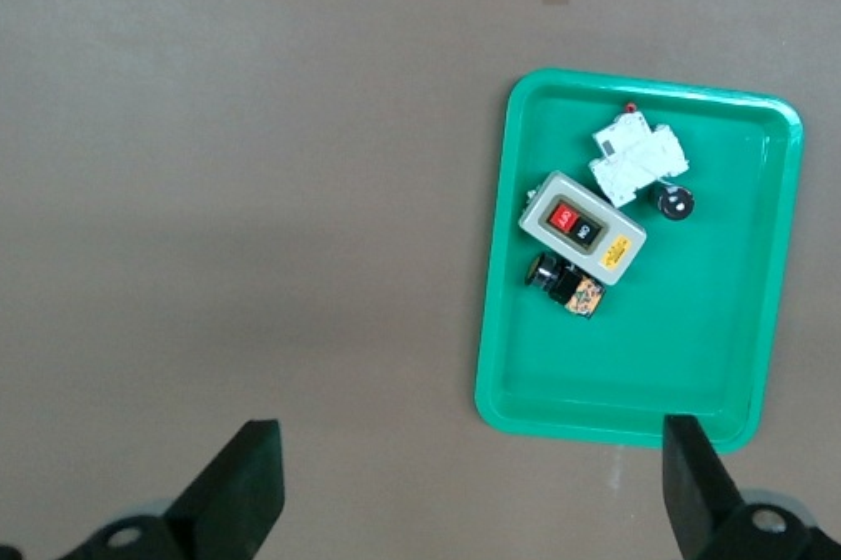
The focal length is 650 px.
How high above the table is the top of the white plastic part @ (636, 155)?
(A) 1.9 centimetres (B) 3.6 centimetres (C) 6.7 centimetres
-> B
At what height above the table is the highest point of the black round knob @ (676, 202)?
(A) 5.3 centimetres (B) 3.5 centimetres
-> A
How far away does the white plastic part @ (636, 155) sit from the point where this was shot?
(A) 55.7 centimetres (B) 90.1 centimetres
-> A
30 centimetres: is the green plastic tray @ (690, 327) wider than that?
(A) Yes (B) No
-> B
